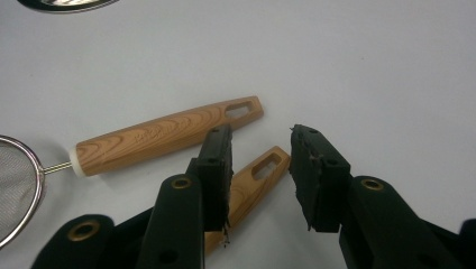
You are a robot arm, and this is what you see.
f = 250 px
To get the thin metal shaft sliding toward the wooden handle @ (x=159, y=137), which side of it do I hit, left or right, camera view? left
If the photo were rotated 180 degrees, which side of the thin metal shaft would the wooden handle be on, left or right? left
